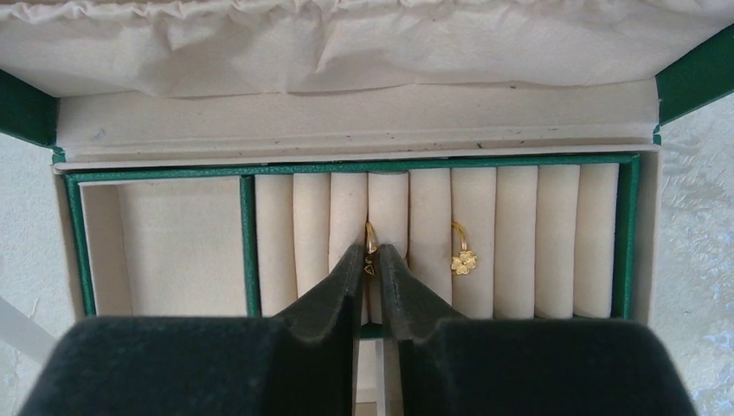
Any idea how far the spot at pixel x=115, y=87 is from the spot at pixel x=584, y=151, in centimeters? Round it. Tell me briefly.
Answer: Roughly 16 cm.
Can you estimate how far the spot at pixel x=494, y=216 is from the spot at pixel x=572, y=67, in centimeters? Round it. Tell me briefly.
Answer: Roughly 6 cm.
Depth reading at the spot at pixel x=584, y=151, in centimeters? Round it. Answer in a sentence.
Answer: I'd estimate 13 cm.
